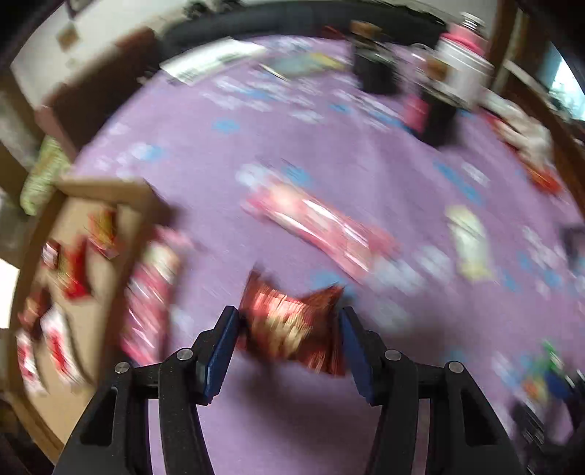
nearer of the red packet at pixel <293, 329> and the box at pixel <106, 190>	red packet
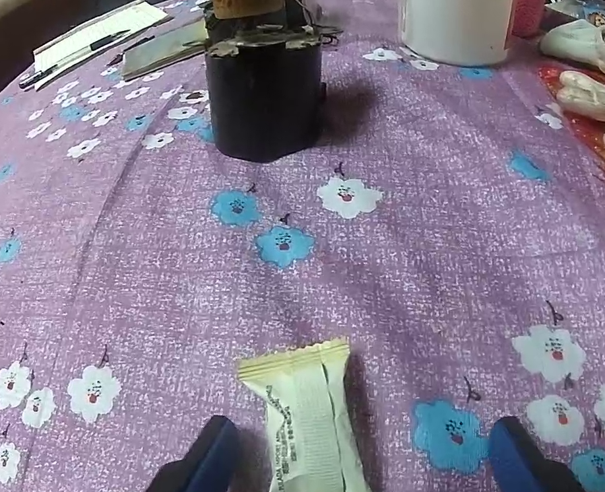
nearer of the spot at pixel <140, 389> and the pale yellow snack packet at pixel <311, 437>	pale yellow snack packet at pixel <311, 437>
